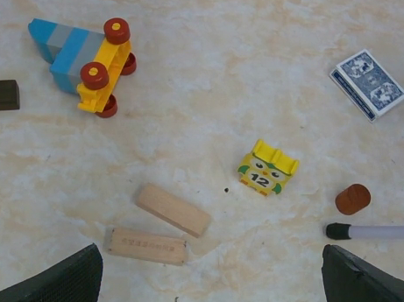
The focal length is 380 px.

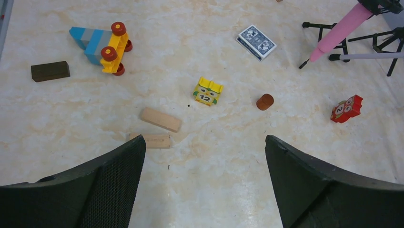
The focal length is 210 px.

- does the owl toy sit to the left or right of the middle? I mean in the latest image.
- right
